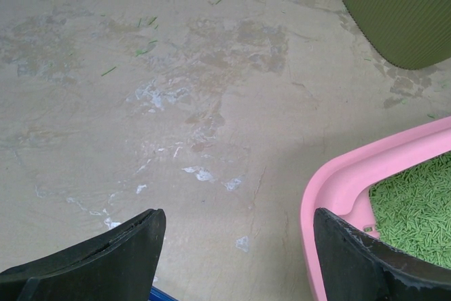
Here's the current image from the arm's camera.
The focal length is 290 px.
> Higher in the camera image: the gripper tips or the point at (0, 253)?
the gripper tips
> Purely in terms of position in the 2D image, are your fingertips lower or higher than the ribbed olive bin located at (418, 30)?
lower
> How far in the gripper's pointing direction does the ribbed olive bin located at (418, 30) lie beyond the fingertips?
28.2 cm
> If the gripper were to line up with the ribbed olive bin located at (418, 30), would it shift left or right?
right
